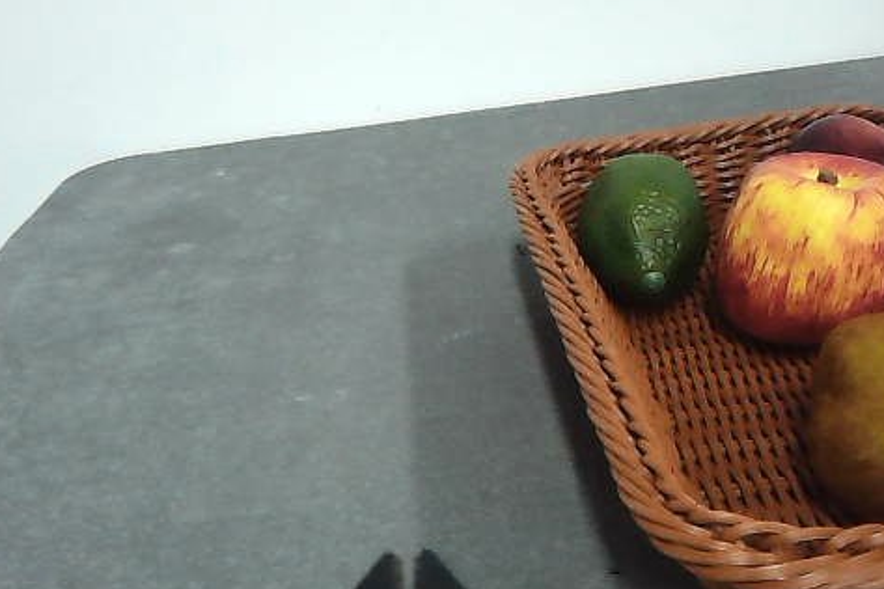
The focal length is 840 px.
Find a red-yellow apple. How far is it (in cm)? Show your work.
Location: (819, 228)
Opposite edges: (803, 344), (830, 156)
Size in pixels = √((830 − 803)² + (344 − 156)²) = 190 px
Physical size ≈ 7.4 cm
Depth = focal length × physical size ÷ size in pixels = 840 × 7.4 ÷ 190 = 32.7 cm
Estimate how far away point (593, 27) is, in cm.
67.1
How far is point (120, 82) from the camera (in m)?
0.674
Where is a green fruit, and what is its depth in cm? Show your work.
Location: (642, 224)
Opposite edges: (579, 228), (707, 228)
Size in pixels = 707 − 579 = 128 px
Physical size ≈ 5.4 cm
Depth = focal length × physical size ÷ size in pixels = 840 × 5.4 ÷ 128 = 35.4 cm
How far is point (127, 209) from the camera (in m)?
0.608
